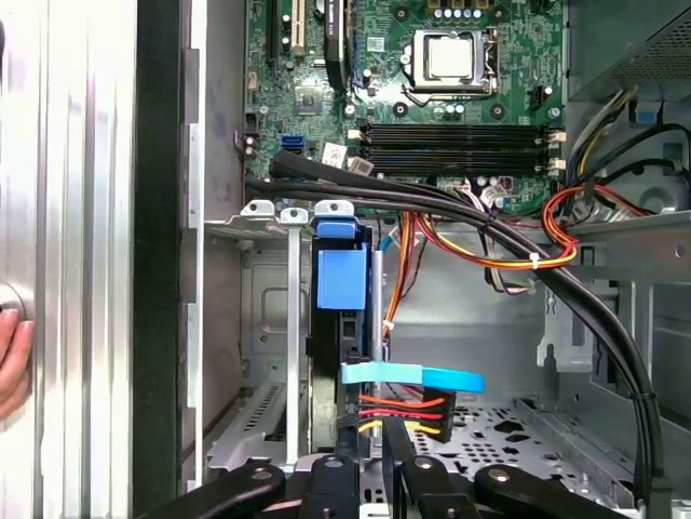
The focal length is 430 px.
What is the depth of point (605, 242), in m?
0.273
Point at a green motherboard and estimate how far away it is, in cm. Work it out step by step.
Pixel: (292, 100)
Edge pixels: (246, 88), (561, 88)
Size in pixels = 561 - 246 = 315 px
Physical size: about 24.7 cm
Depth = focal length * physical size / size in pixels = 430 * 24.7 / 315 = 33.7 cm
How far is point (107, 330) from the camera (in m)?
0.356
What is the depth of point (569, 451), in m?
0.250
